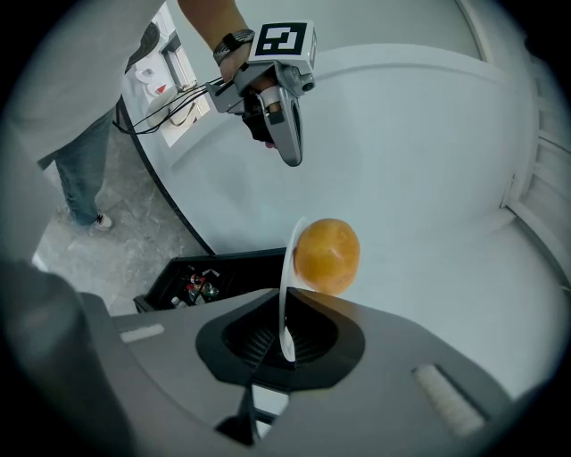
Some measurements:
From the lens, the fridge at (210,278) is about 68.1 cm away.
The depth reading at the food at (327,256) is 11.9 cm.
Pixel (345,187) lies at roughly 57.0 cm from the camera.
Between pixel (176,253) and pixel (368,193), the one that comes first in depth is pixel (368,193).
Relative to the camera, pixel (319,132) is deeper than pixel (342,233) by 32.6 cm.
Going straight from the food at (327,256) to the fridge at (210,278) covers 78.1 cm.
